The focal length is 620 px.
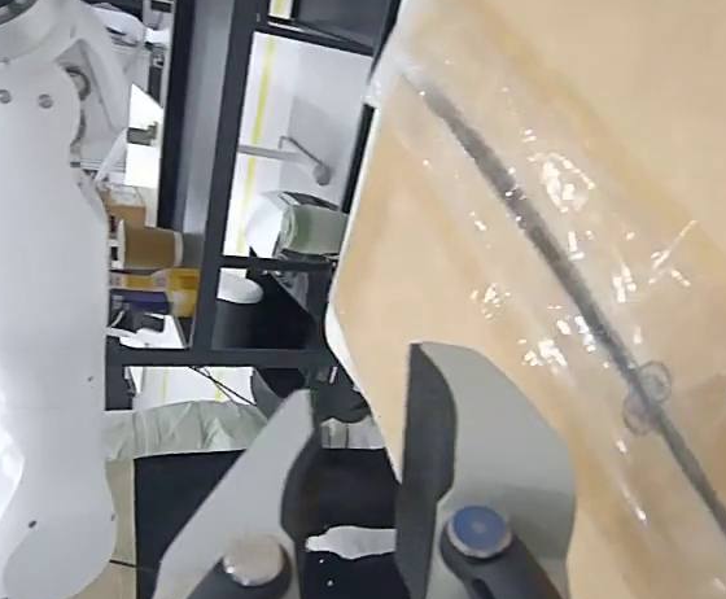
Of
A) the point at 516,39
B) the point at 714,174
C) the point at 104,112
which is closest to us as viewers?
the point at 714,174

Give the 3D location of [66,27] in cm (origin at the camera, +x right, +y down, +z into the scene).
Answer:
(-13.6, -12.4, 30.5)

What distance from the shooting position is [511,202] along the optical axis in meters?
0.187

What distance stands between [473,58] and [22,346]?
30.9 centimetres

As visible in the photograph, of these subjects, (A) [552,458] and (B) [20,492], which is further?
(B) [20,492]

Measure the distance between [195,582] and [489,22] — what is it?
184 millimetres

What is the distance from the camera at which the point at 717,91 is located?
0.440 feet

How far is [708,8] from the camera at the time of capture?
137mm

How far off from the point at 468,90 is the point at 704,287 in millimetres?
103

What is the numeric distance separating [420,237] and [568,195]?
0.076 m

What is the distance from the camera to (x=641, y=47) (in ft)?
0.500

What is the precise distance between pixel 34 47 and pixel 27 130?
0.046m

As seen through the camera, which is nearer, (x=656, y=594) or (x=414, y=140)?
(x=656, y=594)

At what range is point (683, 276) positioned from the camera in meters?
0.140

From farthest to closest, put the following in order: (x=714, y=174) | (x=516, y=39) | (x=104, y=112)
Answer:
(x=104, y=112) → (x=516, y=39) → (x=714, y=174)

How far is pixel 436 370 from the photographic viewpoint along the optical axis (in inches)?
4.27

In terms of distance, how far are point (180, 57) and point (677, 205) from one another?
0.852m

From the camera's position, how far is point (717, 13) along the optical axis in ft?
0.443

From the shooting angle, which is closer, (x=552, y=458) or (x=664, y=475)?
(x=552, y=458)

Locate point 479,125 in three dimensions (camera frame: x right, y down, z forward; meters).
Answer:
(0.037, -0.053, 0.200)

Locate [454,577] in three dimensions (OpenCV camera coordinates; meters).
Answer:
(0.012, 0.036, 0.077)

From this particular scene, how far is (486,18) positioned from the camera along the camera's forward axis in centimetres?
20.4

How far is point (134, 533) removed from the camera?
0.767m
